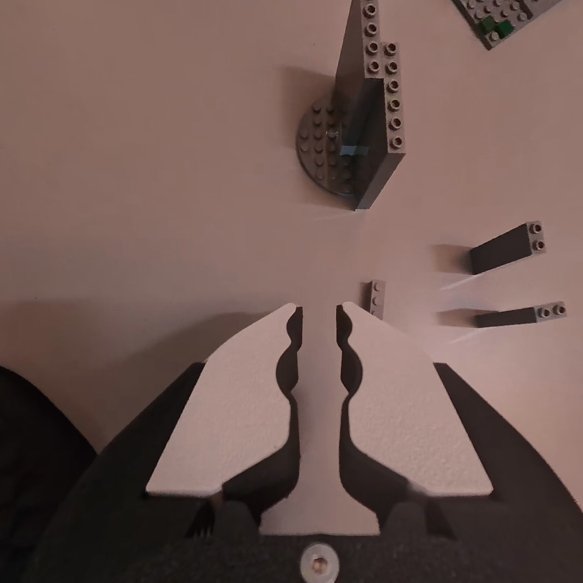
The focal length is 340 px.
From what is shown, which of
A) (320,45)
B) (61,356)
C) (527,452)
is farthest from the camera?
(320,45)

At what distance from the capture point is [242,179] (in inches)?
8.11

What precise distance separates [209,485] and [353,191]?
0.178 m

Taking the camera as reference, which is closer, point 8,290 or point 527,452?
point 527,452

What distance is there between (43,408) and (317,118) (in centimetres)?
21.5

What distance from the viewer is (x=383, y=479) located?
2.44 inches

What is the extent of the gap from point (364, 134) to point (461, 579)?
18.4cm

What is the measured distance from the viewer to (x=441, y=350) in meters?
0.192

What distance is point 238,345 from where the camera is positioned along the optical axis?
10.3 cm

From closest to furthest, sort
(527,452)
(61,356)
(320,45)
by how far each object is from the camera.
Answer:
(527,452)
(61,356)
(320,45)

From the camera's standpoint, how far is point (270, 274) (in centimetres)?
19.8

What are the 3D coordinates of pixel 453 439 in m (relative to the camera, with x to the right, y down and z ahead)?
(0.035, 0.032, 0.067)

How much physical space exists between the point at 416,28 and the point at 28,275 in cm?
26.9

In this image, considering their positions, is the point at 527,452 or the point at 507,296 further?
the point at 507,296

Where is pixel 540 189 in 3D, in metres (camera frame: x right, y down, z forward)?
(0.159, -0.064, 0.210)

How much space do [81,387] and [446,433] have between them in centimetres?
18.8

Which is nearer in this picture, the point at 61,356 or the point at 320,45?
the point at 61,356

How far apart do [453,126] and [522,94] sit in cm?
5.3

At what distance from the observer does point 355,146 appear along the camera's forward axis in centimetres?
19.9

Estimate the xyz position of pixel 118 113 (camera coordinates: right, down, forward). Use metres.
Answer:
(-0.095, -0.097, 0.210)

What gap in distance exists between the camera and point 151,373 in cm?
18.7

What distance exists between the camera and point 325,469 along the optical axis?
0.180m

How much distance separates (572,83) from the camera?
0.727 feet
